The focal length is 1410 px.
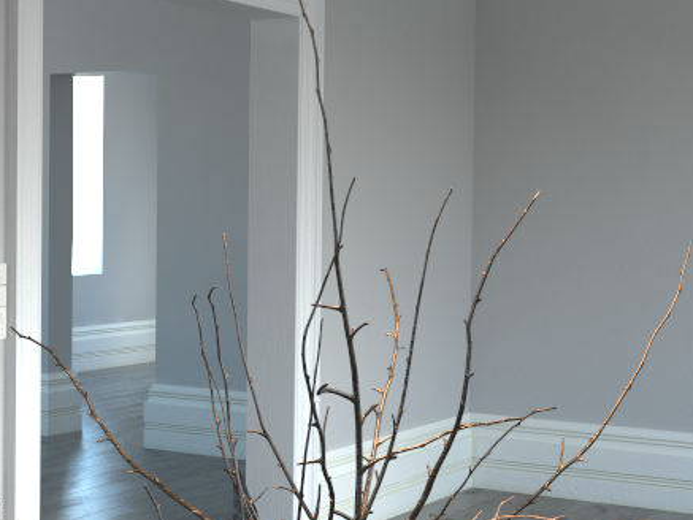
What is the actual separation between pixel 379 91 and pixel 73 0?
2764 millimetres

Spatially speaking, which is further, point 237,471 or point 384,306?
point 384,306

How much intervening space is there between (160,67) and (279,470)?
300cm

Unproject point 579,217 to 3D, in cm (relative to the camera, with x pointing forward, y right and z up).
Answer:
(648, 108, 20)

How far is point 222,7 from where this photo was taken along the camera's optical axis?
5.18 meters

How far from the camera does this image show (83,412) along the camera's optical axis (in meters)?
9.08

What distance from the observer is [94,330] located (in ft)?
37.5

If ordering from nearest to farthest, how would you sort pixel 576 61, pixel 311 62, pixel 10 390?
pixel 10 390
pixel 311 62
pixel 576 61

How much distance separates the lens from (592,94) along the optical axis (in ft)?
21.1

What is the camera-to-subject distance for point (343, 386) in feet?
19.0

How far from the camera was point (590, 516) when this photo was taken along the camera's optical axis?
6134mm

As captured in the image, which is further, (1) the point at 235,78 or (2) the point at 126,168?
(2) the point at 126,168

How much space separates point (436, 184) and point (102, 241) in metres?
5.61

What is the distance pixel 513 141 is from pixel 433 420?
4.50 feet

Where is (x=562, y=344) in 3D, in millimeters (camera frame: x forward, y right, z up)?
(6539, 1010, -397)

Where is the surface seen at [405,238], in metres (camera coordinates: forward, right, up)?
(6.20, 0.26, 0.09)

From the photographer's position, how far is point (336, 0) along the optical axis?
5.65 meters

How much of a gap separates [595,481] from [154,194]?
647 cm

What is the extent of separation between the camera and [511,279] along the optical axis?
6668 millimetres

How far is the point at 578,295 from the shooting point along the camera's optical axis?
6491 millimetres

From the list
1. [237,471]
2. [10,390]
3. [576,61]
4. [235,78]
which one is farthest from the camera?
[235,78]

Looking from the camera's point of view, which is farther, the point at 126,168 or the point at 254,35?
the point at 126,168

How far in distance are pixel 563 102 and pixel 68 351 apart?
11.3 feet
